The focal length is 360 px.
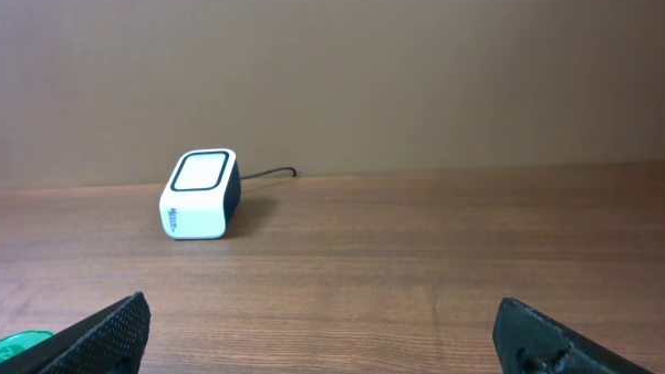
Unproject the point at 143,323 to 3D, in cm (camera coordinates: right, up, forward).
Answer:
(-4.9, -3.5, 9.1)

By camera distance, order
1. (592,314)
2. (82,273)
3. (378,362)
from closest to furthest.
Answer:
(378,362) → (592,314) → (82,273)

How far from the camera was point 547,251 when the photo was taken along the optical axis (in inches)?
15.92

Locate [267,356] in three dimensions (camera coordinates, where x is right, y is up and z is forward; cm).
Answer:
(-5.6, -14.4, 30.5)

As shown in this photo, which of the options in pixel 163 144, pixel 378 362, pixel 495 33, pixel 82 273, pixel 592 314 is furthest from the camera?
pixel 163 144

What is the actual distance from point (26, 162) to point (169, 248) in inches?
17.92

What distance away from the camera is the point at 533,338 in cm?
7.9

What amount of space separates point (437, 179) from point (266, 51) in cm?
34.1

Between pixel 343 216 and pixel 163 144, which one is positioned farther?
pixel 163 144

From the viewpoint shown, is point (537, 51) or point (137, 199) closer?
point (537, 51)

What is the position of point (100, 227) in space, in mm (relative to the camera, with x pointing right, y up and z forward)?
(-354, -61, 534)

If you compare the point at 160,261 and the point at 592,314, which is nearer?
the point at 592,314

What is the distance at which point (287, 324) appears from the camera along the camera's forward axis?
0.335 metres

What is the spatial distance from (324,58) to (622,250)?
45.2cm

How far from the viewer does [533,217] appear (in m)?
0.469

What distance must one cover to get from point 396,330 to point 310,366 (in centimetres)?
8.2

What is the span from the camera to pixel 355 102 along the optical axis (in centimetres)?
58.2

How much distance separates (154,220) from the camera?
21.18 inches

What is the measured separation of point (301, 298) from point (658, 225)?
430 mm

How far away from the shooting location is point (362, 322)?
1.088 ft

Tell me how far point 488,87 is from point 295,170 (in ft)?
1.123

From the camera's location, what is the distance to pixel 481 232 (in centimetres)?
44.7

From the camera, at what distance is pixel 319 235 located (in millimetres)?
468
